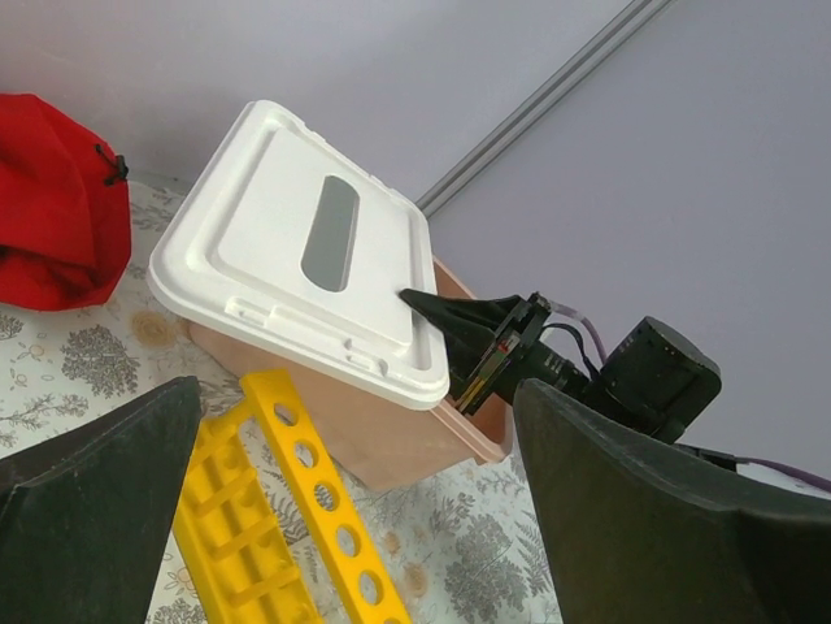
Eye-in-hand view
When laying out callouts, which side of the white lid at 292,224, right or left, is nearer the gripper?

Right.

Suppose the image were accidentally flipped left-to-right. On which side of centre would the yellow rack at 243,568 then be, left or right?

Right.

